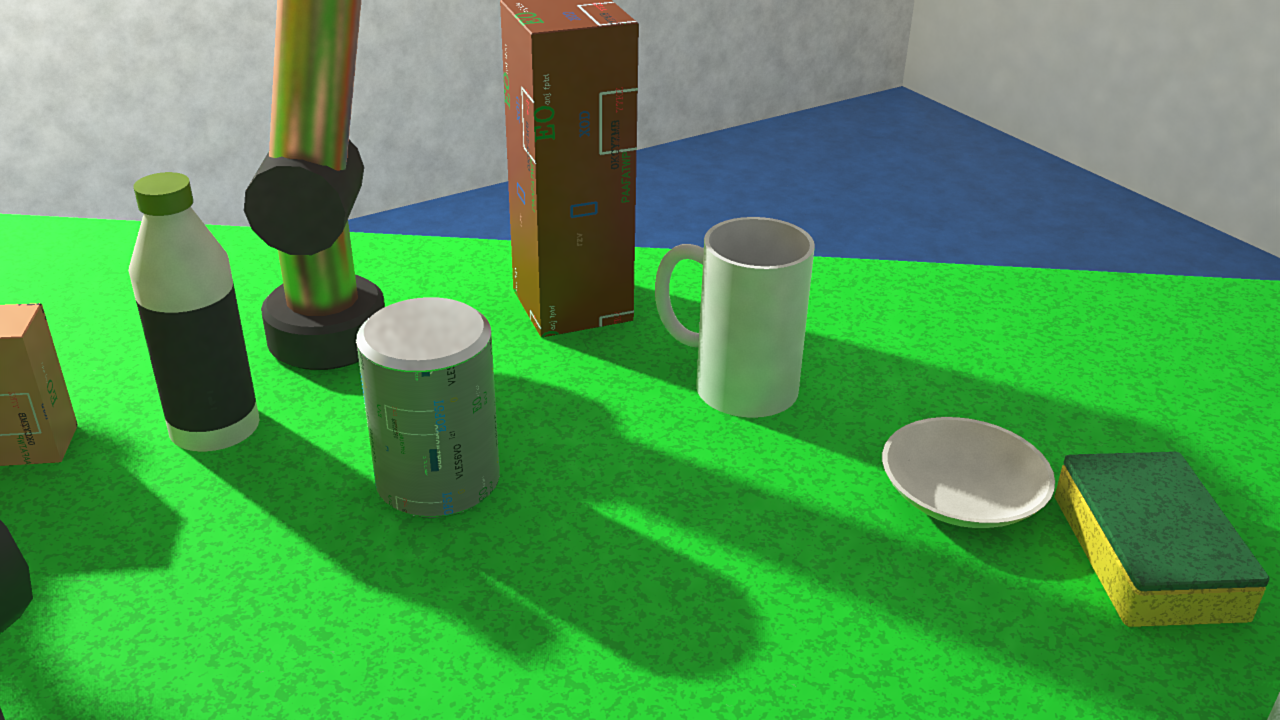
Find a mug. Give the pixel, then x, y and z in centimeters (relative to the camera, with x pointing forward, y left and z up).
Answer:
(746,313), at (74.9, -6.6, 2.9)

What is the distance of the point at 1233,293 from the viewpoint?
94.0cm

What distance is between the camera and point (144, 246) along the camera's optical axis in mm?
685

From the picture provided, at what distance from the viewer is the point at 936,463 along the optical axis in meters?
0.747

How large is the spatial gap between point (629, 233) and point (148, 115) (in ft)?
7.195

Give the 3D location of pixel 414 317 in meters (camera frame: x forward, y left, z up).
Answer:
(0.678, 0.127, 0.024)

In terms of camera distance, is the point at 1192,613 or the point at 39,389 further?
the point at 39,389

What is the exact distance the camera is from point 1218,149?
3067 mm

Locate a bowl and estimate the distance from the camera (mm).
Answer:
(968,472), 741 mm

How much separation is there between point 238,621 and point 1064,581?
1.466 ft

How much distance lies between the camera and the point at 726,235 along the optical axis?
30.92 inches

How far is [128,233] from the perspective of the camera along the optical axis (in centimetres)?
99.0

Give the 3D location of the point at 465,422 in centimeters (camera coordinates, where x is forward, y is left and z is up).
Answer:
(67.1, 9.7, -3.5)

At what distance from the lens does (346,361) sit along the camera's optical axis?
0.826 meters

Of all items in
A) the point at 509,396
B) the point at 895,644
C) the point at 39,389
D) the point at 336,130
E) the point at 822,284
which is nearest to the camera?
the point at 895,644

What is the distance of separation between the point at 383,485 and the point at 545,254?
21.4cm

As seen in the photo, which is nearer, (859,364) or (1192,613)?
(1192,613)

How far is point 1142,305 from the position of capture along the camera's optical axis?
922 millimetres

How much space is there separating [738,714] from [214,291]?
1.253 ft
